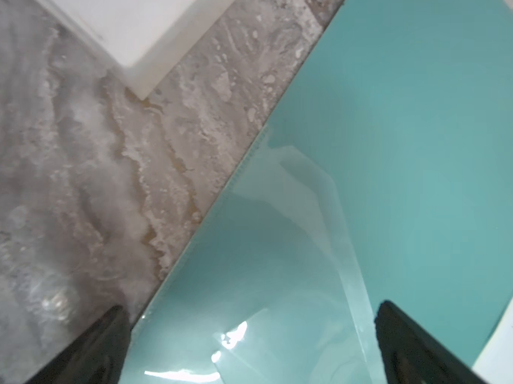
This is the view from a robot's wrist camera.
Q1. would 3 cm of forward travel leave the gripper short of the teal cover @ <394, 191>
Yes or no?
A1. yes

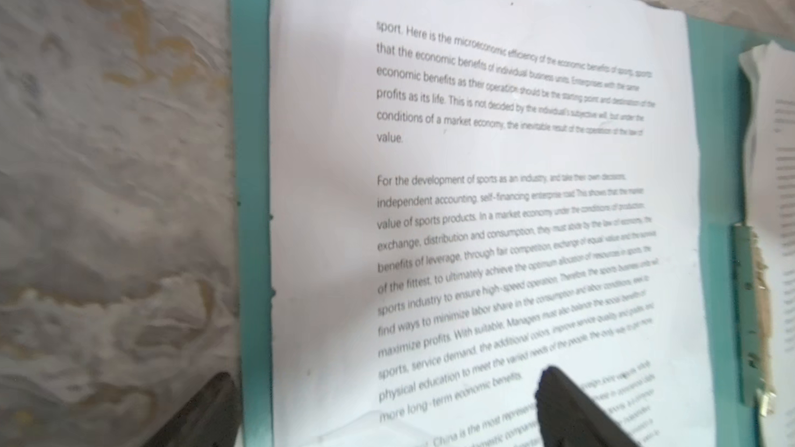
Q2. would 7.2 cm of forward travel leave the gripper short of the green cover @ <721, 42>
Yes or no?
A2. yes

